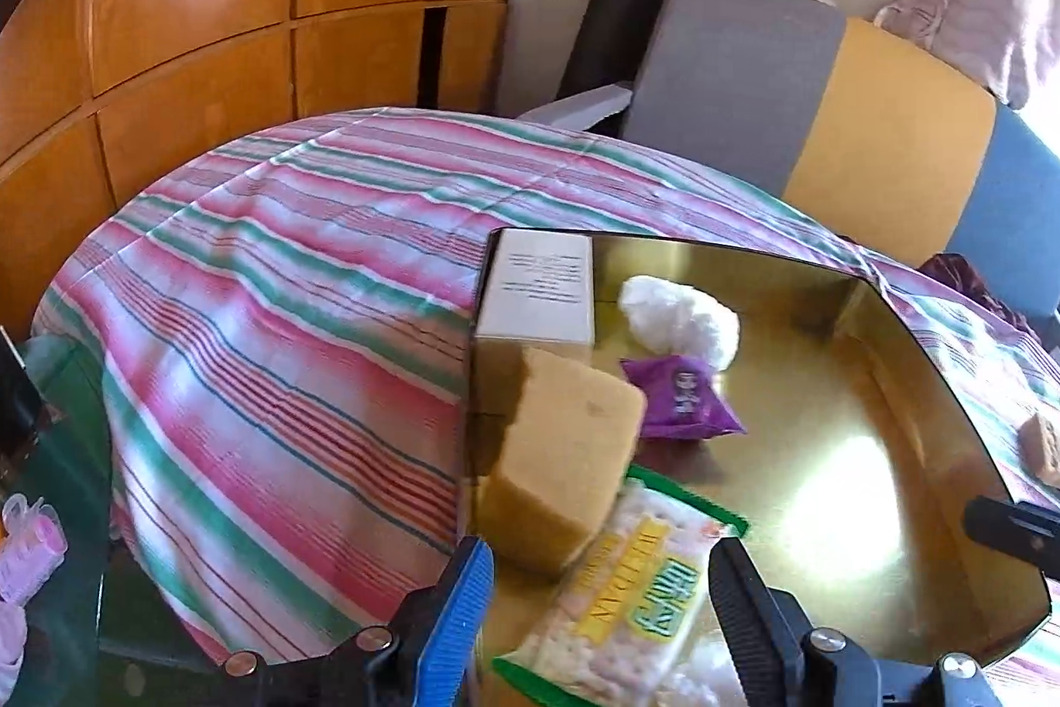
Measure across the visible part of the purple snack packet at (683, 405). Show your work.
Real size ≈ 4.3 cm
Edge pixels: (674, 354), (690, 440)
Size in pixels = sqrt((690 - 674)^2 + (440 - 354)^2) = 87 px
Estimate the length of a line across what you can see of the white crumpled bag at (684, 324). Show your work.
Real size ≈ 7.6 cm
Edge pixels: (617, 302), (739, 342)
Size in pixels = sqrt((739 - 617)^2 + (342 - 302)^2) = 128 px
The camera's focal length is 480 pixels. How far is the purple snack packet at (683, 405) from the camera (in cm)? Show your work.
Distance = focal length * real size / size in pixels = 480 * 4.3 / 87 = 23.7 cm
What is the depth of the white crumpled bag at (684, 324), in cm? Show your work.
Distance = focal length * real size / size in pixels = 480 * 7.6 / 128 = 28.5 cm
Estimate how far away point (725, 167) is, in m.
0.889
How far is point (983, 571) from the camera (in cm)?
20.3
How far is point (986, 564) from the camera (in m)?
0.202
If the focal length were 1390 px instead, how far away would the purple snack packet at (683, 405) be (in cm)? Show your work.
Distance = focal length * real size / size in pixels = 1390 * 4.3 / 87 = 68.7 cm
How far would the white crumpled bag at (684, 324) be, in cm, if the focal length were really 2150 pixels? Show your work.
Distance = focal length * real size / size in pixels = 2150 * 7.6 / 128 = 127.7 cm
